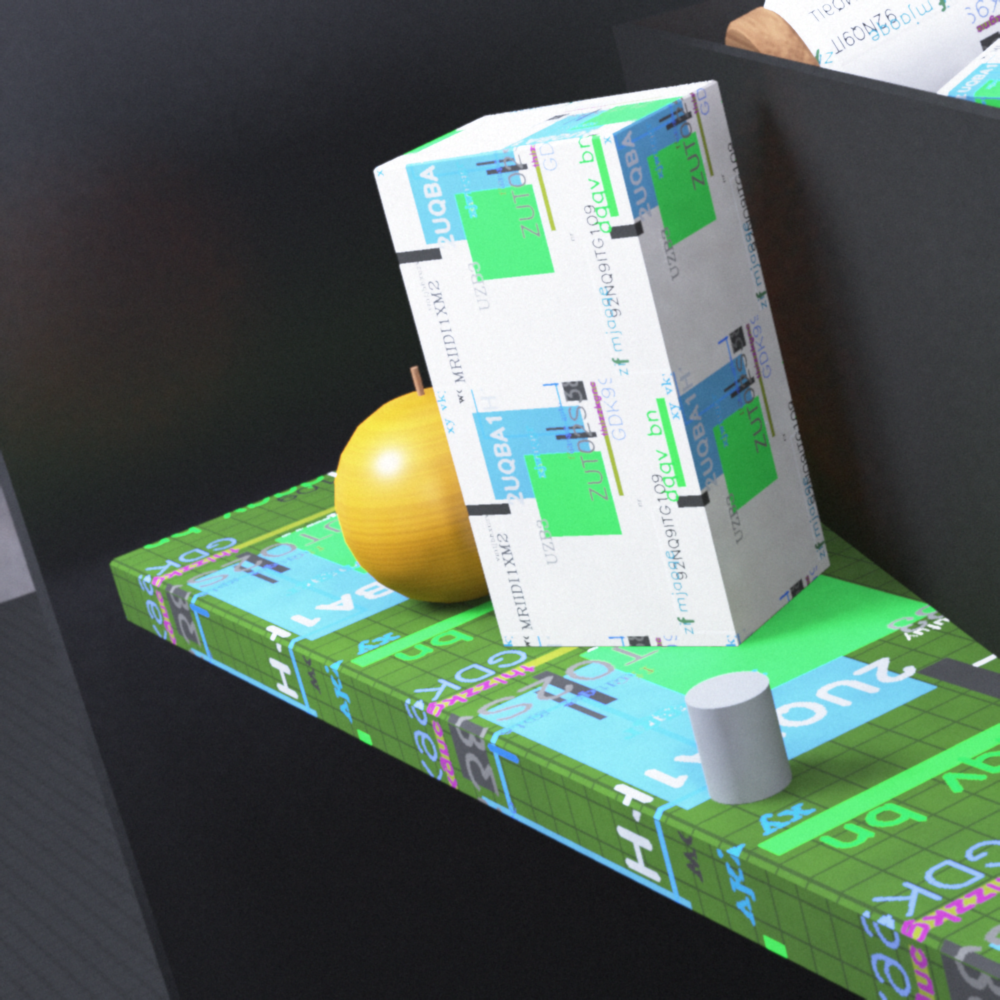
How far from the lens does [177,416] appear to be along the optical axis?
1176 mm

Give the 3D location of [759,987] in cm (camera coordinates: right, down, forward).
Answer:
(14.1, 26.4, 138.0)

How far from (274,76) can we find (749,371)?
1.431 ft

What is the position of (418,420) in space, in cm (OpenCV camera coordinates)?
(-2.8, -2.8, 88.4)

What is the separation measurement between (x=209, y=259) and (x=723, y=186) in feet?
1.39

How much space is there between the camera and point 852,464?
0.83m

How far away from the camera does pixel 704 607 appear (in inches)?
31.59

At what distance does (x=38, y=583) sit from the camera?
3.827ft

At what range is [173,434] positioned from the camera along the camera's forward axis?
3.860 ft

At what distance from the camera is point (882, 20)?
884 millimetres

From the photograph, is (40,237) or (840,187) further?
(40,237)

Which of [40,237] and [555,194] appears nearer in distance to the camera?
[555,194]

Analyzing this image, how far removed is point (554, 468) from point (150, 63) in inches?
16.51

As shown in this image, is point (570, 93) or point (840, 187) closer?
point (840, 187)

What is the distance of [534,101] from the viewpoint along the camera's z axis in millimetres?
1242

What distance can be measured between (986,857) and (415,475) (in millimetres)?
305

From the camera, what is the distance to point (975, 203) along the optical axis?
64.3 centimetres

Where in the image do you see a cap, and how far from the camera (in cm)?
[738,738], 68.4 cm
